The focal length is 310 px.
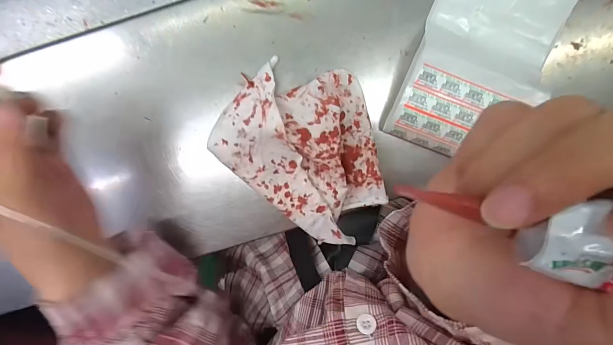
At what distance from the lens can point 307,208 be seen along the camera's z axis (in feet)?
0.933

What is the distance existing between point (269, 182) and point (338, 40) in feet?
0.449

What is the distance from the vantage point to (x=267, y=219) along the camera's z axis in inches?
11.91

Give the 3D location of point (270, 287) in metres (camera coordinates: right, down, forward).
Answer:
(-0.038, 0.124, 0.339)

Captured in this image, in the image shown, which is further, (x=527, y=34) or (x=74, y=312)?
(x=527, y=34)

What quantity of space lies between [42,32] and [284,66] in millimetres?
211

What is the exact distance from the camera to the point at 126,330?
9.12 inches

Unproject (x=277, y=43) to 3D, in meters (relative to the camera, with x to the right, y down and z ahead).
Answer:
(-0.025, -0.112, 0.273)

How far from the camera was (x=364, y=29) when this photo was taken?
0.270 meters

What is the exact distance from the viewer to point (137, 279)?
0.239 meters

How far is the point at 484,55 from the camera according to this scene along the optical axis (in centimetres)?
26.6

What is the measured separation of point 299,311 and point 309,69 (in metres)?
0.215

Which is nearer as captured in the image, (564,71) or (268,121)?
(268,121)

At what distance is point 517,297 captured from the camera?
102 millimetres

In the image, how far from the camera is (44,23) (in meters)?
0.270

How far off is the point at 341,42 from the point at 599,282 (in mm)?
240

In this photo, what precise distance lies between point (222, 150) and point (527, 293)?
0.222 meters

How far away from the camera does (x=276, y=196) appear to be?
277 mm

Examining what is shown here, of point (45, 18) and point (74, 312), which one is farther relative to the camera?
point (45, 18)

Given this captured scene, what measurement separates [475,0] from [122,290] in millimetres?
361

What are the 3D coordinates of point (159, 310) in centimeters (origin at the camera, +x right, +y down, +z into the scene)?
(-11.6, 10.9, 24.8)
